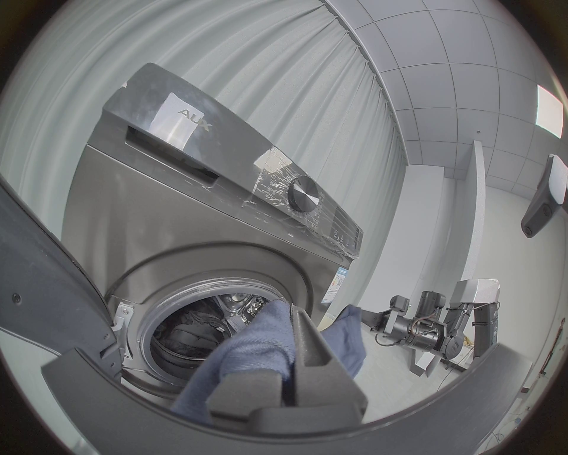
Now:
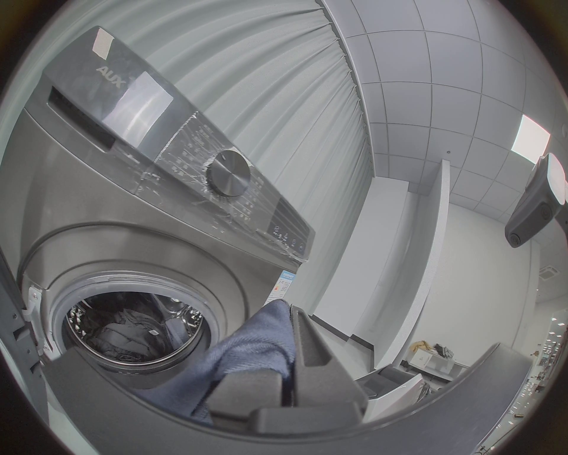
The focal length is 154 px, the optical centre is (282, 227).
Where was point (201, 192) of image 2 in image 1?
[285, 211]
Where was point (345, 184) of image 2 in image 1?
[380, 177]
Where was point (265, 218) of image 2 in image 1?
[327, 225]
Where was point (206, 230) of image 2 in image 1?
[288, 239]
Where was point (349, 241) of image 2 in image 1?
[388, 234]
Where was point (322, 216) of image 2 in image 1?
[360, 212]
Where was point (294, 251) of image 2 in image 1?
[348, 249]
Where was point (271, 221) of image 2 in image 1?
[331, 227]
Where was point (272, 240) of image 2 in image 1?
[333, 242]
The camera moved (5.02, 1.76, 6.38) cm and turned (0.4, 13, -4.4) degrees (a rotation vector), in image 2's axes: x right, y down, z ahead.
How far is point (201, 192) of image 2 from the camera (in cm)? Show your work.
Same point in image 1: (285, 211)
Lens distortion: too large to triangulate
Estimated depth ~ 16.7 cm
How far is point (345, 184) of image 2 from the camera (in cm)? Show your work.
Same point in image 1: (380, 177)
Lens distortion: too large to triangulate
Estimated depth ~ 181.8 cm
